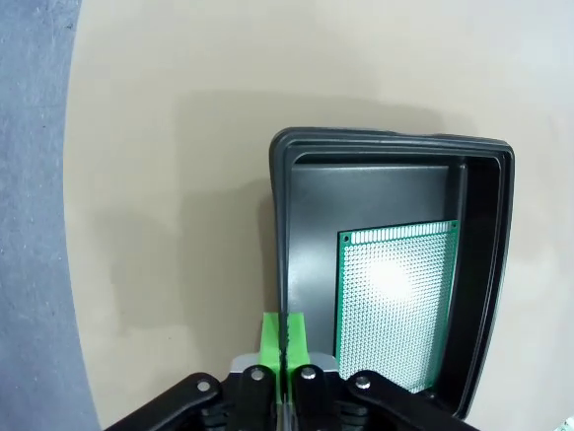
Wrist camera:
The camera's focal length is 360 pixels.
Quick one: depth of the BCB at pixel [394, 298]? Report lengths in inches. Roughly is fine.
about 7 inches

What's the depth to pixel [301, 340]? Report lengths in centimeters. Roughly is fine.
about 13 centimeters

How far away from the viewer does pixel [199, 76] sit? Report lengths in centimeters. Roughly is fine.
about 15 centimeters

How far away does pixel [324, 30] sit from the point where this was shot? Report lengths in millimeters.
about 160 millimeters

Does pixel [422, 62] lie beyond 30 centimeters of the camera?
nope

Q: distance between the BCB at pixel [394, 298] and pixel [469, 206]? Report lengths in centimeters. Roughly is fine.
about 6 centimeters

